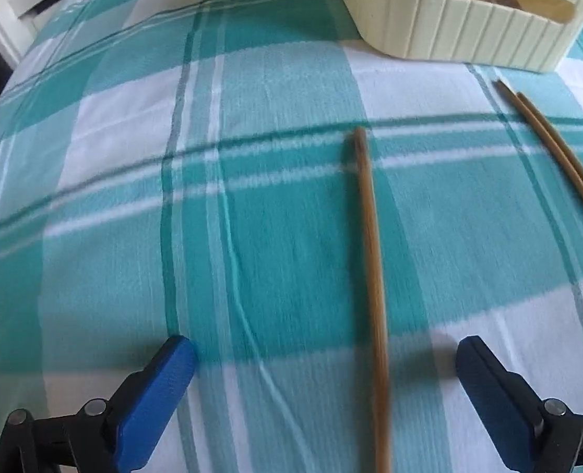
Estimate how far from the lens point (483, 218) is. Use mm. Approx. 123 millimeters
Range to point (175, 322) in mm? Approx. 119 millimeters
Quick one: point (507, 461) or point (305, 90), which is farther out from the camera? Point (305, 90)
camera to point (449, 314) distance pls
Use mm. Approx. 110 millimeters
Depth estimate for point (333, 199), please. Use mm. Approx. 133 millimeters
